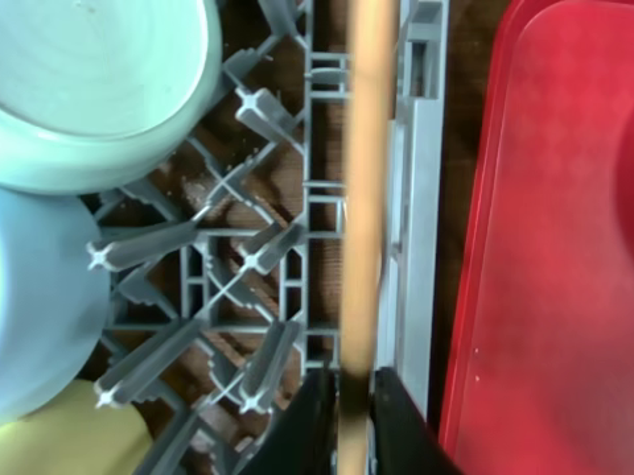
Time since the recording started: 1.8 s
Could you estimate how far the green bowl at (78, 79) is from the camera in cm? 14.1 centimetres
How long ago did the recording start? 1.8 seconds ago
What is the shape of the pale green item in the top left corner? It is round with a curved rim.
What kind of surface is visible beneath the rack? A brown, wood-like surface
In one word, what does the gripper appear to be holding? Stick
